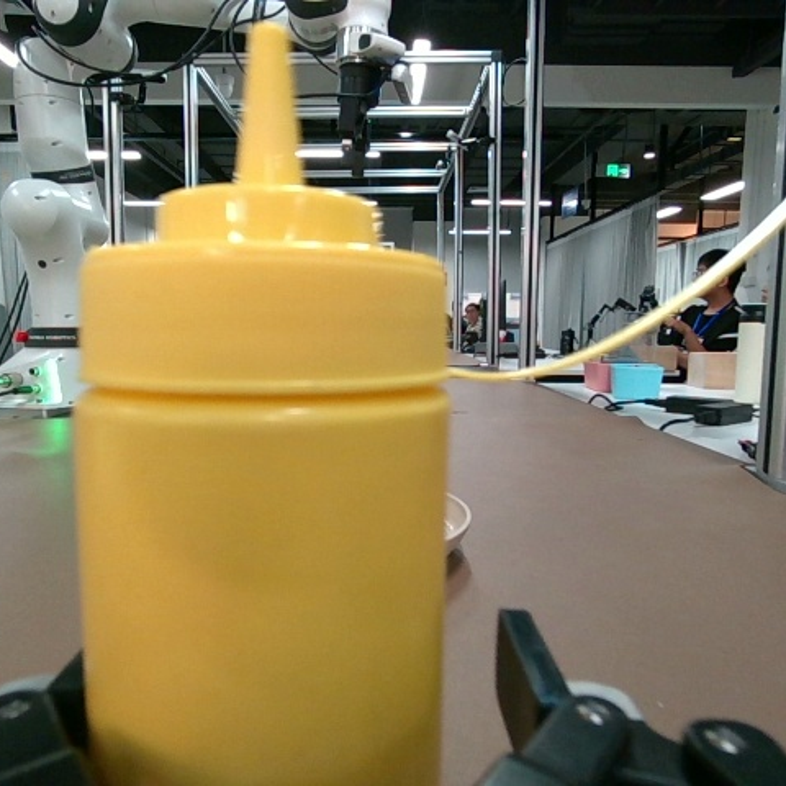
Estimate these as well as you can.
How far is the yellow squeeze bottle at (x=261, y=416) from the fingertips, broken down into sideways, up-down and forward-back?
Answer:
left: 4mm, up: 66mm and back: 74mm
After going 600mm forward, am I still short of the plate at (x=460, y=528)?
Answer:
nope
left or right for the plate at (x=460, y=528)
Answer:
right
